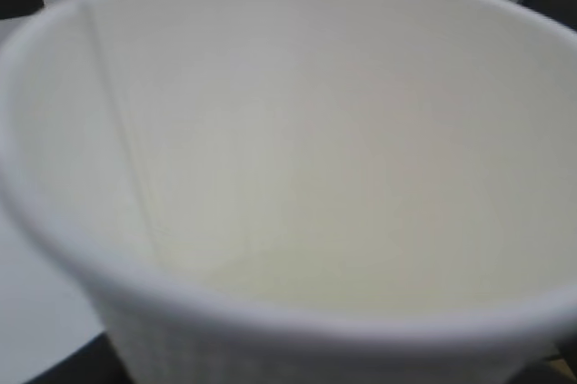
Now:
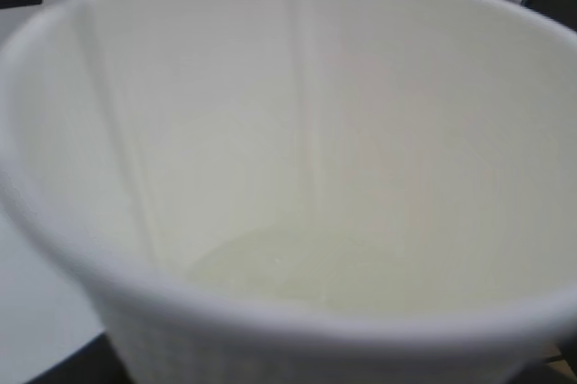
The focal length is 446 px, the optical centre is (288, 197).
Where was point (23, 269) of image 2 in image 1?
[21, 267]
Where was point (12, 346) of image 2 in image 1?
[10, 344]
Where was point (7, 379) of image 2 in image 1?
[6, 376]
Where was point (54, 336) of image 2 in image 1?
[52, 334]
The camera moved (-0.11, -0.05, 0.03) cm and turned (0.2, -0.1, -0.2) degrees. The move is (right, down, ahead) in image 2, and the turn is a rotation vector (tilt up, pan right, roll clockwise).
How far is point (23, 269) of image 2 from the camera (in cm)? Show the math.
In image 1: (21, 267)
Lens distortion: small
With the camera's turn undone = (21, 267) rotated by (-0.2, 0.1, 0.2) degrees = (22, 268)
Disparity in x = 22 - 23 = -1 px, too small to triangulate
Depth ~ 31.1 cm
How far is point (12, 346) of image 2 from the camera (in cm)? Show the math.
In image 1: (10, 344)
Lens distortion: small
With the camera's turn undone = (10, 344) rotated by (-0.2, 0.1, 0.2) degrees = (10, 345)
Disparity in x = 10 - 12 = -2 px, too small to triangulate
Depth ~ 26.3 cm
